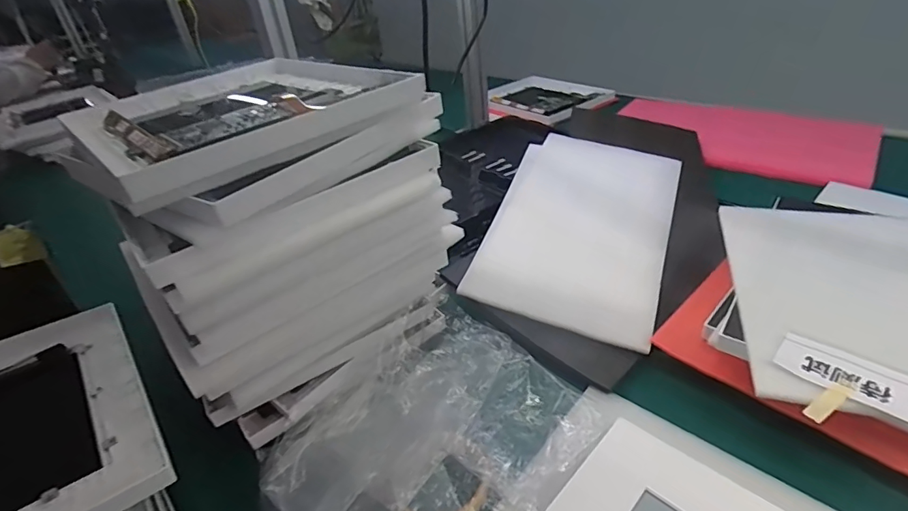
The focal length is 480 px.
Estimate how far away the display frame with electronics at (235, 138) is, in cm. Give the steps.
Edges: (70, 173), (422, 76)
Actual size: about 37.0 cm
Size in pixels = sqrt((422 - 70)^2 + (173 - 76)^2) = 365 px
Depth = focal length * actual size / size in pixels = 480 * 37.0 / 365 = 48.7 cm
